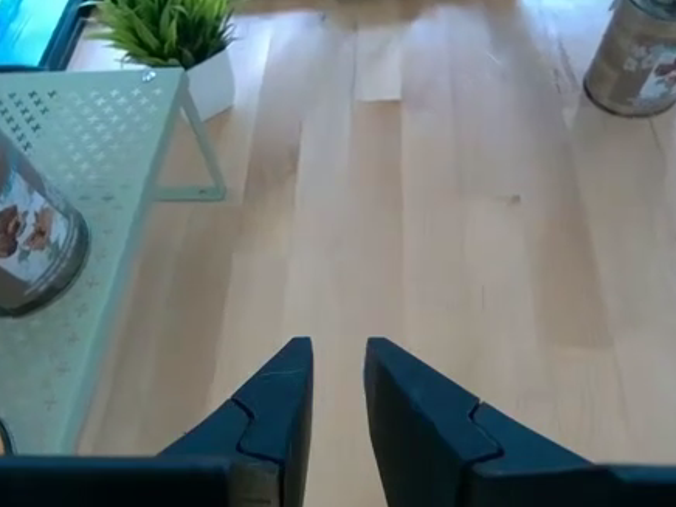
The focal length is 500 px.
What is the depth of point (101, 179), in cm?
30.5
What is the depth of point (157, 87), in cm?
33.8
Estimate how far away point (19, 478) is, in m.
0.035
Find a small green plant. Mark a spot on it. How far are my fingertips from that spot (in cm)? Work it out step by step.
Where the fingertips would meet: at (336, 359), depth ≈ 11.0 cm
Small green plant: at (166, 24), depth ≈ 40.5 cm
Ahead = object depth - fingertip depth = 40.5 - 11.0 = 29.5 cm
Right of the fingertips ≈ -11.0 cm
Down from the fingertips ≈ -22.0 cm
Distance = √(ahead² + right² + down²) = √(29.5² + (-11.0)² + (-22.0)²) = 38.4 cm
